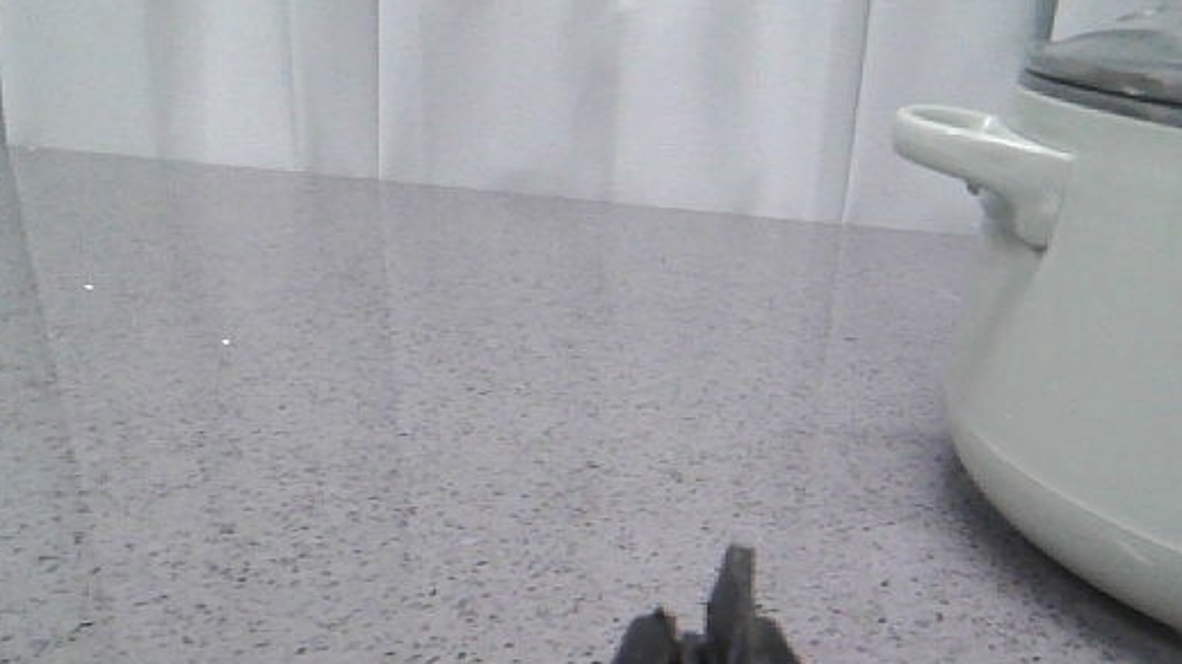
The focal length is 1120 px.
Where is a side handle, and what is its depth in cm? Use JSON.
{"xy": [959, 142], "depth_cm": 29.3}
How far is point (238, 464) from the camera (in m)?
0.358
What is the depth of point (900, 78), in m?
0.728
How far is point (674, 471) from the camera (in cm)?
37.8
